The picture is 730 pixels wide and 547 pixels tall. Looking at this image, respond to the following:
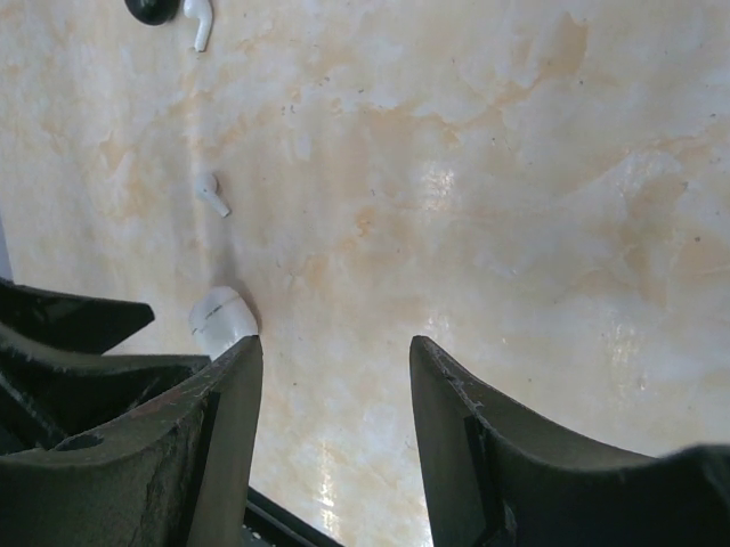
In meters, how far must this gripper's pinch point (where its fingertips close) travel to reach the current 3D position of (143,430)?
0.08

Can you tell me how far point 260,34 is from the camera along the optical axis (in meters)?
0.26

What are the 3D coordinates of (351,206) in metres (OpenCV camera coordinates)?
(-0.007, -0.034, 0.249)

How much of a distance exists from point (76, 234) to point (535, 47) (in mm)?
448

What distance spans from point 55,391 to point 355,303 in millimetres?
144

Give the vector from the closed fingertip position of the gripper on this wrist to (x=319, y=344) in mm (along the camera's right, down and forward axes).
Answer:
(-17, 20, 136)

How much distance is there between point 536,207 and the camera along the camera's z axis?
0.19 metres

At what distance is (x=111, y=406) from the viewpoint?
228 mm

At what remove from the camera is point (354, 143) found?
0.789ft

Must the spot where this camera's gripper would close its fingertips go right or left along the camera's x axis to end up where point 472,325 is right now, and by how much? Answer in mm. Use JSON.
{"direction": "right", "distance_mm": 56}

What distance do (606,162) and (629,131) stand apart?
1.2cm

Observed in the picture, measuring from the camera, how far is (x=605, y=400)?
0.19m

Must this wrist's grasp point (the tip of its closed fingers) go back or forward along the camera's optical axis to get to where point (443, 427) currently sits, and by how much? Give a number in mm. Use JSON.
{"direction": "back", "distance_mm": 47}

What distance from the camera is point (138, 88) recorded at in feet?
1.14

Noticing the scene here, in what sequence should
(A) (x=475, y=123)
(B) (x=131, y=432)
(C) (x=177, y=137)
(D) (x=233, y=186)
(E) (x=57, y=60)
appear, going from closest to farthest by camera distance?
1. (B) (x=131, y=432)
2. (A) (x=475, y=123)
3. (D) (x=233, y=186)
4. (C) (x=177, y=137)
5. (E) (x=57, y=60)

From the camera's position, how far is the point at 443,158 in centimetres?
21.3

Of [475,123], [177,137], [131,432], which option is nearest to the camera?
[131,432]

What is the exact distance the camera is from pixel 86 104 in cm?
40.2

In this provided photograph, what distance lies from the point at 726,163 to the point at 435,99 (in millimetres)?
106

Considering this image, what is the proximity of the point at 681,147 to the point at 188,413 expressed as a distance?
16.5cm

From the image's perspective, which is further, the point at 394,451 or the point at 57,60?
the point at 57,60

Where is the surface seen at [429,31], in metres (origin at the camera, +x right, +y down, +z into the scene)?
(0.026, -0.100, 0.204)

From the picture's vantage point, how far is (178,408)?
0.09 m

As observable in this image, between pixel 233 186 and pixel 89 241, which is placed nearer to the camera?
pixel 233 186

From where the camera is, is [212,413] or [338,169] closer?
[212,413]

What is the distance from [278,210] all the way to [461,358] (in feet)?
0.43

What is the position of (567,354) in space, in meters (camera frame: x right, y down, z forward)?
(0.080, 0.032, 0.197)
